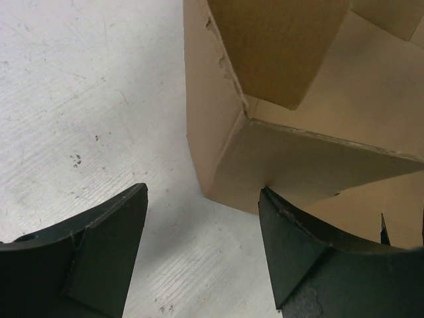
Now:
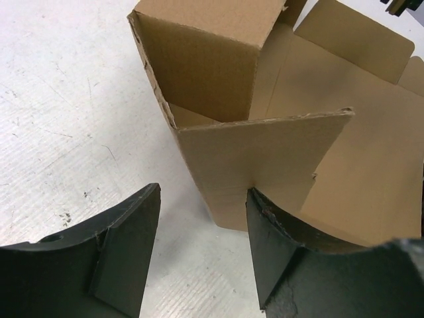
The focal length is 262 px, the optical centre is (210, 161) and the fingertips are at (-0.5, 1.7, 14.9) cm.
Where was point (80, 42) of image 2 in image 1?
out of view
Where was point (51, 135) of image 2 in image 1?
[64, 74]
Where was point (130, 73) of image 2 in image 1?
[148, 17]
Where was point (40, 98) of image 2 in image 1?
[53, 34]
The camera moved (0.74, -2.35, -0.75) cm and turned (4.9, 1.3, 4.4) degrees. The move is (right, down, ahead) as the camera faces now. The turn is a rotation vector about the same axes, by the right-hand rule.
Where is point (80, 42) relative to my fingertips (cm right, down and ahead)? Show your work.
Same point in image 1: out of view, so can't triangulate
Depth by eye ~ 28.1 cm
Right of the camera ~ -14.2 cm
Down from the camera ~ -13.0 cm
Offset = (right, down, depth) - fingertips = (-14.2, -13.0, 28.1) - (-0.5, 1.7, 14.9) = (-13.7, -14.7, 13.2) cm
Between the fingers? no
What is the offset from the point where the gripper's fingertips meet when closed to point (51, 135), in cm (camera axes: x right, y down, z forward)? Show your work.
Same point in image 1: (64, 74)
Lens distortion: small
With the camera's turn undone = (64, 74) rotated by (-4.9, -1.3, -4.4) degrees = (54, 109)
Disparity in y = 109 - 135 = -26 px
Pixels from centre = 109 - 161 = -52 px
Depth = (focal length * move down - pixels from centre * move ahead) / disparity = (262 * (-2.35) - (-52) * (-0.75)) / (-26) = (-615.7 - 39) / (-26) = -654.7 / (-26) = 25.2 cm
Right of the camera ~ -15.5 cm
Down from the camera ~ -2.6 cm
Offset = (right, down, depth) - fingertips = (-15.5, -2.6, 25.2) - (-0.5, 1.7, 14.9) = (-15.0, -4.3, 10.3) cm
Between the fingers? no
